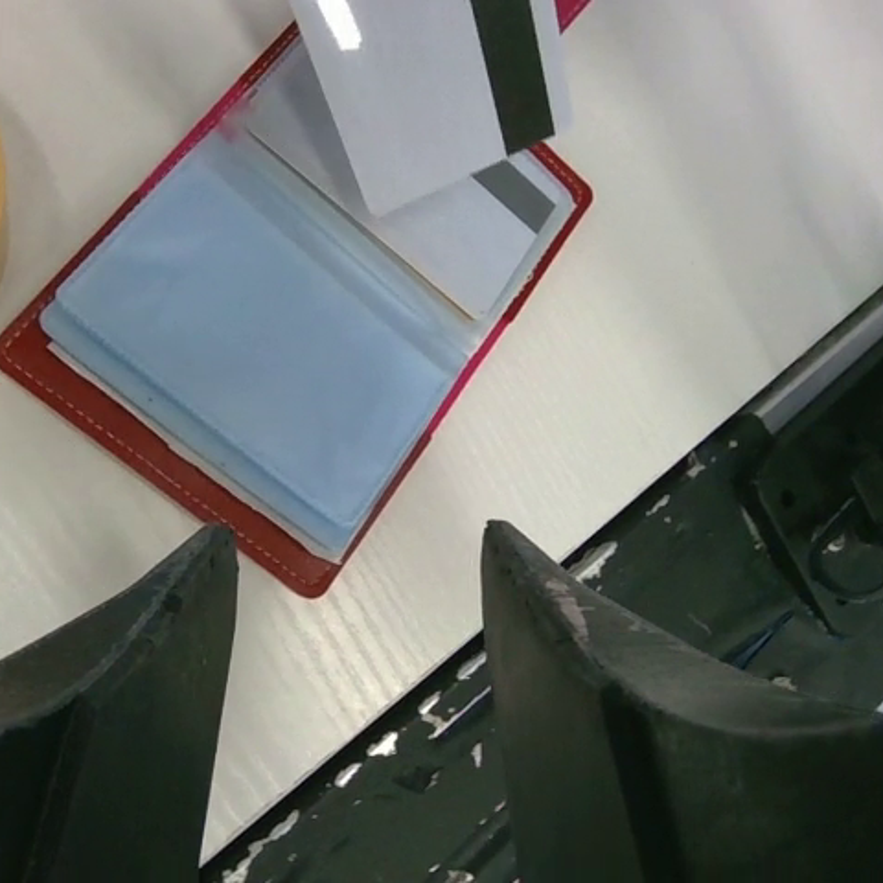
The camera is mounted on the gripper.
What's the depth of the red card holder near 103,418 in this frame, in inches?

7.7

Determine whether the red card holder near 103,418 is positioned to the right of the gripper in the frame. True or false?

False

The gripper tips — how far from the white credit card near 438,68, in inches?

4.2

